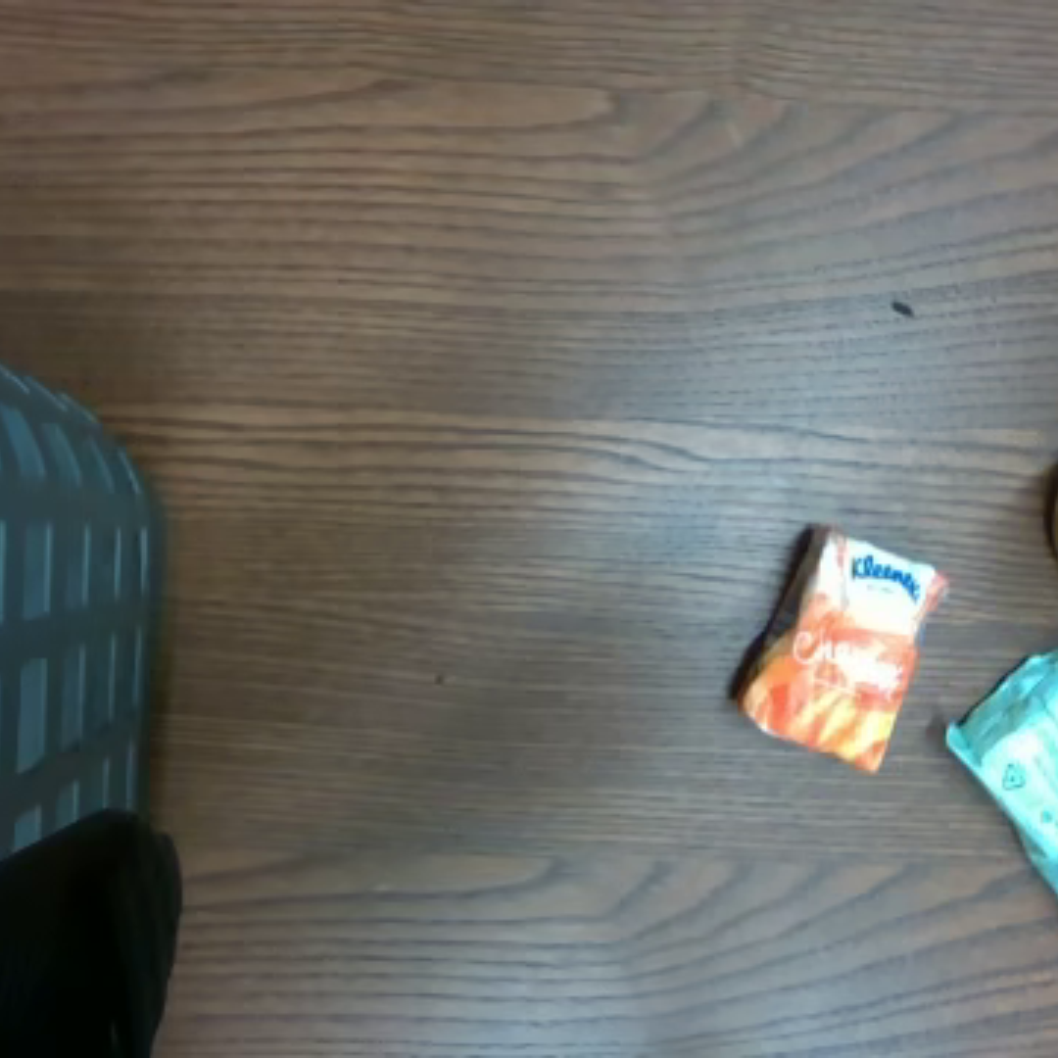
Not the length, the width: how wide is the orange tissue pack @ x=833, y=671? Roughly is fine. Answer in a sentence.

From the image, the width of the orange tissue pack @ x=833, y=671 is estimated at 0.05 m.

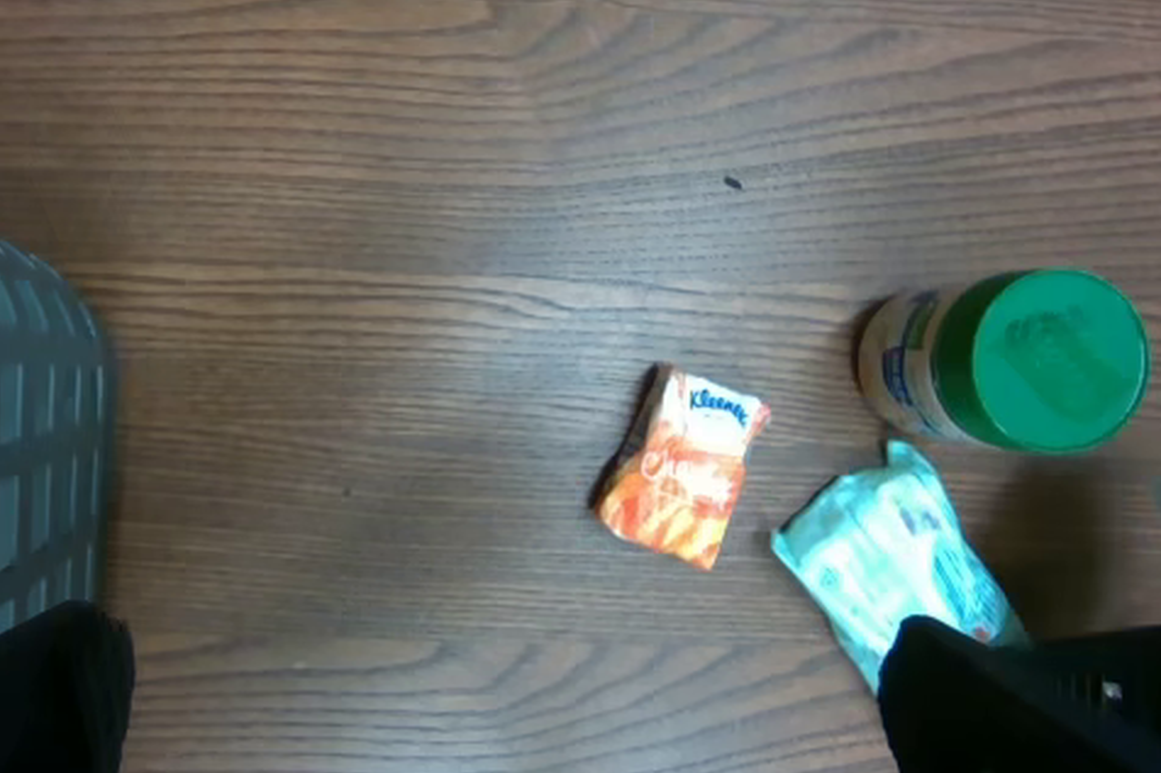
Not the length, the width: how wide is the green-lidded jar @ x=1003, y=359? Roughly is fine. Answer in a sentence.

From the image, the width of the green-lidded jar @ x=1003, y=359 is estimated at 0.06 m.

